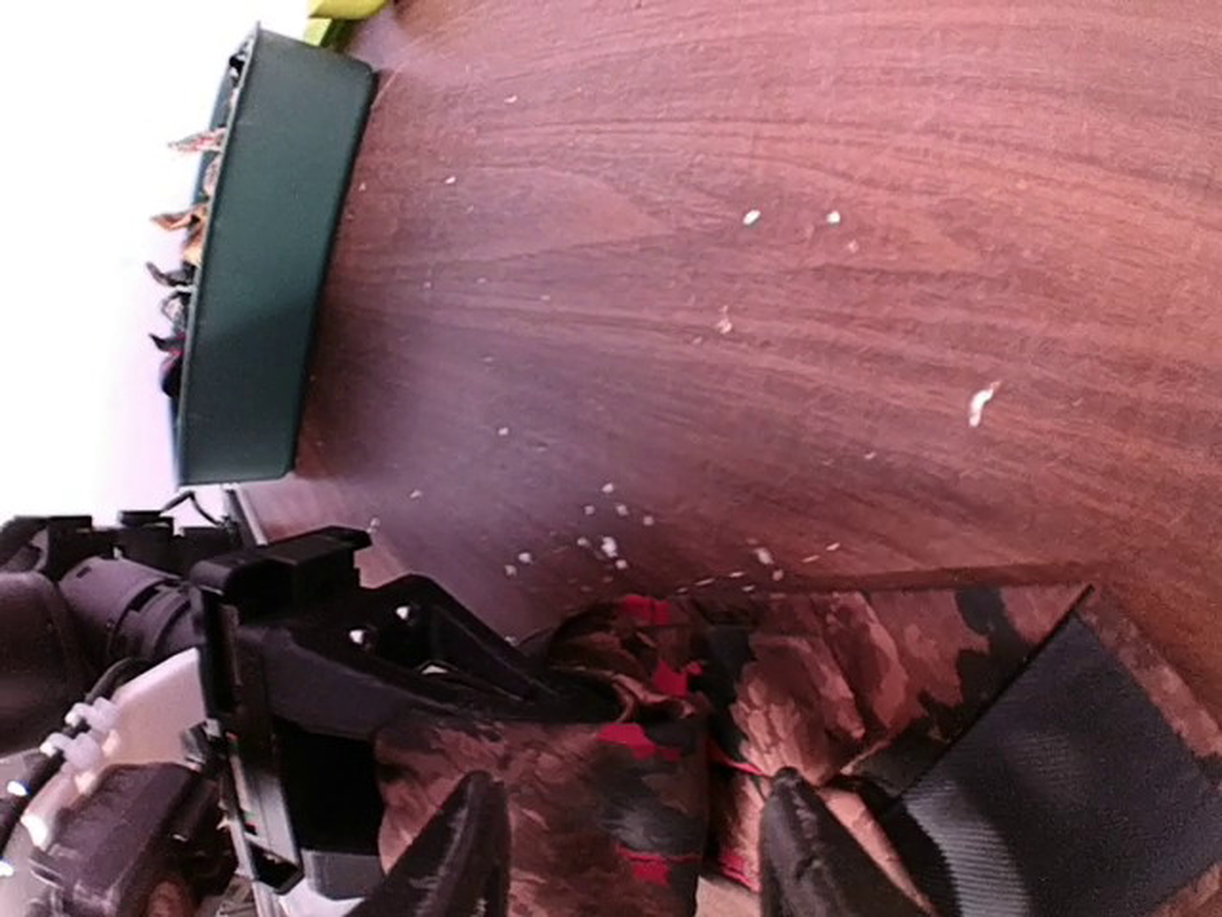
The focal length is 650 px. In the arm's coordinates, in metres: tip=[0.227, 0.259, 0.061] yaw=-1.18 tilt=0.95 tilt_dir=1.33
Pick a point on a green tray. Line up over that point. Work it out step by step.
Green tray: pixel (298, 109)
Going straight down, the gripper lands at: (778, 738)
Gap right in the picture ≈ -0.263 m
Gap up in the picture ≈ 0.274 m
Picture right, in the arm's axes = (cos(yaw), sin(yaw)) = (cos(-1.18), sin(-1.18)) = (0.381, -0.925)
Picture up, in the arm's axes = (-sin(yaw), cos(yaw)) = (0.925, 0.381)
Move = gap right × picture right + gap up × picture up = -0.263 × (0.381, -0.925) + 0.274 × (0.925, 0.381) = (0.153, 0.348) m
New position = tip + move = (0.227, 0.259) + (0.153, 0.348) = (0.380, 0.607) m
Distance to move = √(0.153² + 0.348²) = 0.380 m
Lined up to begin with (within 0.02 m)? 0.380 ≥ 0.02, so no
